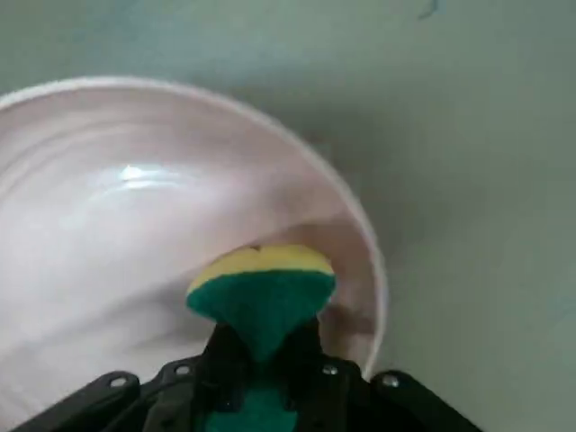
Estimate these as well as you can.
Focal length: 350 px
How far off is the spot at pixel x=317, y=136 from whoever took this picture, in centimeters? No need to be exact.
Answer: 15 cm
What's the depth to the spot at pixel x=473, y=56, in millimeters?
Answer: 148 mm
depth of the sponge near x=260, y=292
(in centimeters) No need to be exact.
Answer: 13 cm
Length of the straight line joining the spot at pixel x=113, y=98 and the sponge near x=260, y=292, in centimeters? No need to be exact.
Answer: 9 cm
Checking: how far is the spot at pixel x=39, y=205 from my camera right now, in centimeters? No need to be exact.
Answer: 14 cm
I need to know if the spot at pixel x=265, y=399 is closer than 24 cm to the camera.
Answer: yes
